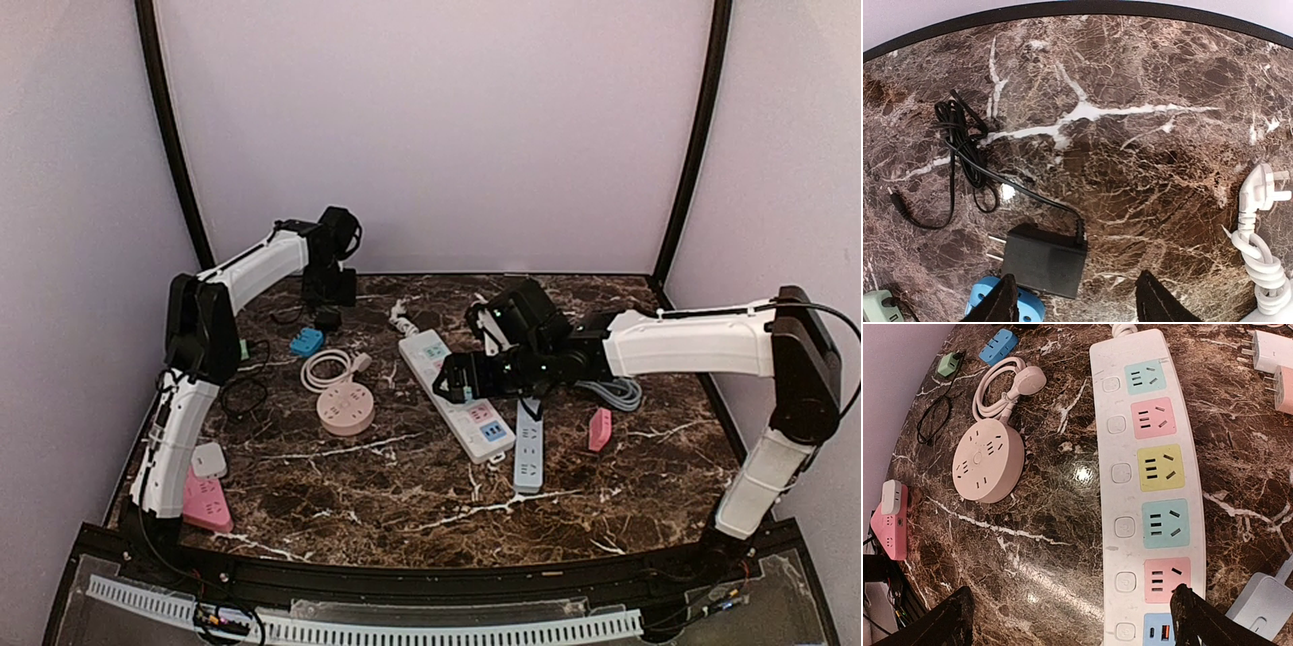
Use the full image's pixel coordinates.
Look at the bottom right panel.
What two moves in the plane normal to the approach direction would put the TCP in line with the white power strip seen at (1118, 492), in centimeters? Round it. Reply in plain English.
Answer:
In the wrist camera view, aligning the jaws with the white power strip seen at (1118, 492) takes a move of 3 cm to the right and 1 cm up.
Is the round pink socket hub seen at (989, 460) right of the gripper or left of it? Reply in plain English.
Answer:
In this image, the round pink socket hub seen at (989, 460) sits on the gripper's left.
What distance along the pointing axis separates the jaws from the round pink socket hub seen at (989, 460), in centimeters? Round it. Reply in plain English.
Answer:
Along the gripper's pointing direction, the round pink socket hub seen at (989, 460) lies ahead of the fingertips by 17 cm.
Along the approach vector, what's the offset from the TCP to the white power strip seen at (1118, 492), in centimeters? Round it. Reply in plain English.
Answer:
Looking down the gripper's axis, the fingertips are behind the white power strip seen at (1118, 492) by 9 cm.
